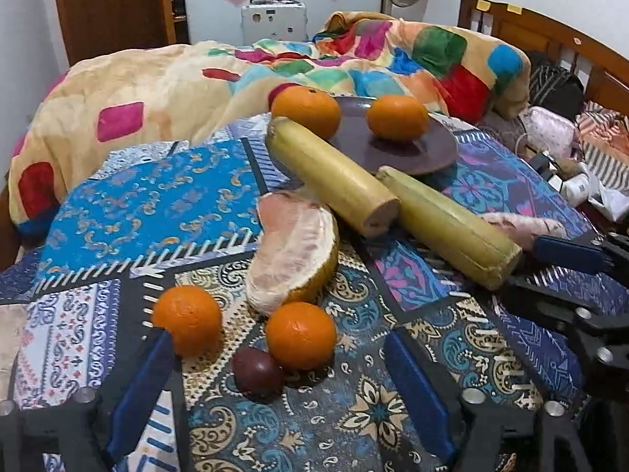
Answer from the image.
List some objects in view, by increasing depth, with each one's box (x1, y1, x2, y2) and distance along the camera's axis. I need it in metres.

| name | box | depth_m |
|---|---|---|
| orange fruit | [265, 302, 337, 370] | 0.135 |
| orange fruit | [151, 285, 222, 356] | 0.143 |
| yellow-green sugarcane piece | [376, 166, 522, 291] | 0.161 |
| pomelo wedge | [246, 192, 339, 315] | 0.178 |
| yellow-green sugarcane piece | [266, 117, 399, 238] | 0.183 |
| orange fruit | [271, 85, 341, 140] | 0.260 |
| orange fruit | [366, 94, 431, 142] | 0.267 |
| dark round plate | [329, 96, 459, 175] | 0.275 |
| colorful patchwork blanket | [9, 13, 530, 235] | 0.493 |

